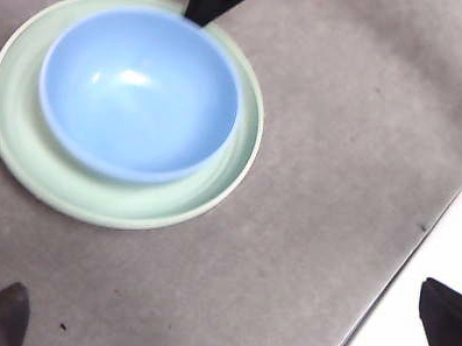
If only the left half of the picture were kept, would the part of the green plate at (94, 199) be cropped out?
no
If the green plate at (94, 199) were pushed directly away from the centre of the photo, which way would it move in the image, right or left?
left
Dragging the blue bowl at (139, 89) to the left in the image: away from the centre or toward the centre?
away from the centre
